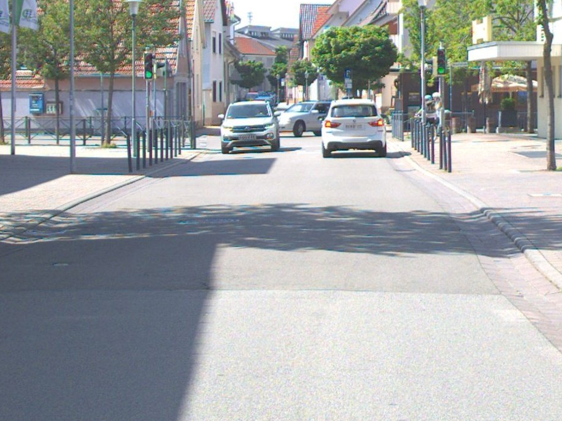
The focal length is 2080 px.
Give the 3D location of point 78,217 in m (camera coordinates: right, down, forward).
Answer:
(-2.74, 0.09, 28.29)

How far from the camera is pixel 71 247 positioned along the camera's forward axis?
23043 mm

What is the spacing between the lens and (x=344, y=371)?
12355 millimetres

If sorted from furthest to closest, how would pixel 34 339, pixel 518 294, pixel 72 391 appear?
pixel 518 294 > pixel 34 339 > pixel 72 391

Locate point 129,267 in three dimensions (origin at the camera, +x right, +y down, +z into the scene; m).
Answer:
(-1.44, 0.54, 19.84)

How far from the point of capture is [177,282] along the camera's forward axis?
18235mm

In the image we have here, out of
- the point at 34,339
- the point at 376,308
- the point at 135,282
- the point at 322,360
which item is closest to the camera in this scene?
the point at 322,360

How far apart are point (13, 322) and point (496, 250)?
703cm

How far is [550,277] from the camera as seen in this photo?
1873 centimetres

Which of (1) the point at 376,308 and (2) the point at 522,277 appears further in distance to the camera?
(2) the point at 522,277

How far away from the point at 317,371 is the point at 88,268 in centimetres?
792

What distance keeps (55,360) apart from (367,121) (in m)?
43.7

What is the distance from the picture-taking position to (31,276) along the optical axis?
19.3 metres

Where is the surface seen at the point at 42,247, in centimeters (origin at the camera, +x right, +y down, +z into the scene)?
(-270, 41, 2362)

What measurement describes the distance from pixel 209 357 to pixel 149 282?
5.36m

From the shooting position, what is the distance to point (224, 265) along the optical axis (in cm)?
1958

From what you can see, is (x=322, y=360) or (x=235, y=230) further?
(x=235, y=230)

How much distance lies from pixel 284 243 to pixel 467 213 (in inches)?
214

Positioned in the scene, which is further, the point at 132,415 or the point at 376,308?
the point at 376,308

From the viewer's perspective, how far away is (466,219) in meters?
25.8

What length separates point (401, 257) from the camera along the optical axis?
66.6 ft

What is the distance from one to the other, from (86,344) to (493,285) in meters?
4.87

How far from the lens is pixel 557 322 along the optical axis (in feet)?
49.2
